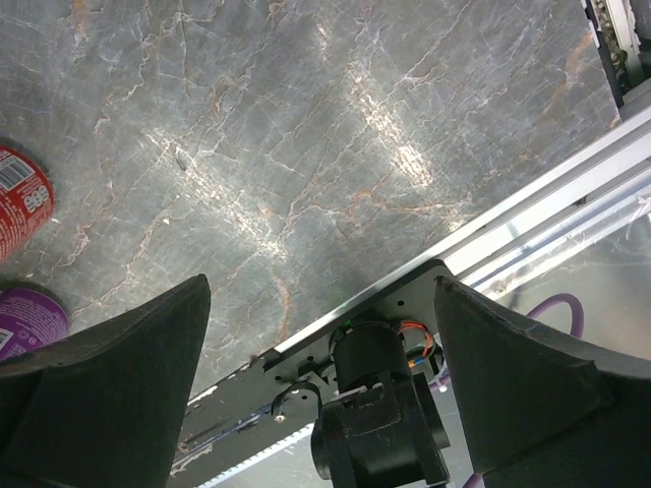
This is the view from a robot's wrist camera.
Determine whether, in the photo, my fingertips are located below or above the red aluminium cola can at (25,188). below
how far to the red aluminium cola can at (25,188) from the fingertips 0.212 m
